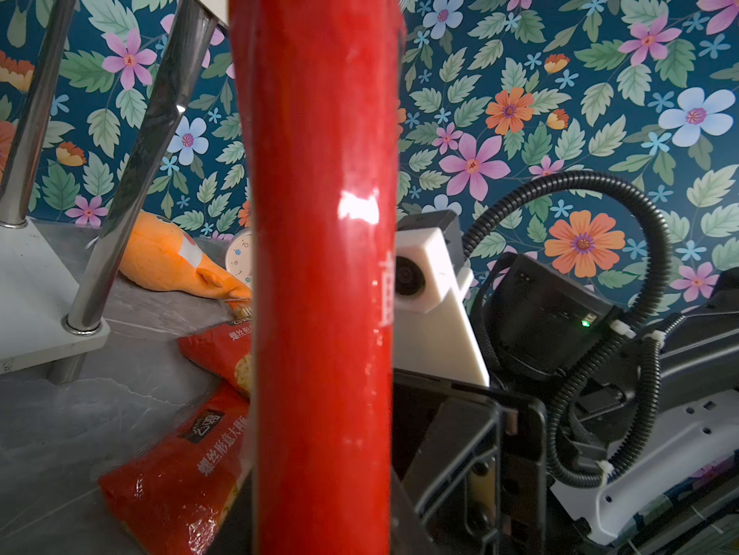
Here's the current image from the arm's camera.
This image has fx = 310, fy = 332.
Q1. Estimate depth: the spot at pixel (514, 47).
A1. roughly 695 mm

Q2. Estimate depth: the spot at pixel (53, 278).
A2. roughly 265 mm

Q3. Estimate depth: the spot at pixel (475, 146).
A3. roughly 729 mm

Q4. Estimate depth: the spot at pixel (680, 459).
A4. roughly 349 mm

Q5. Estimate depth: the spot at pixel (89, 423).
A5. roughly 250 mm

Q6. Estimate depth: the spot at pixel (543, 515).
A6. roughly 143 mm

